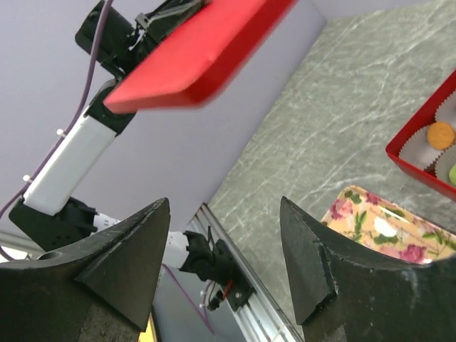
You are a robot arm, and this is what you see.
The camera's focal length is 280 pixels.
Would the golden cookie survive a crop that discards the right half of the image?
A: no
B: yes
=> A
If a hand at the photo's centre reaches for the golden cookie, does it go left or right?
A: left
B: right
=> B
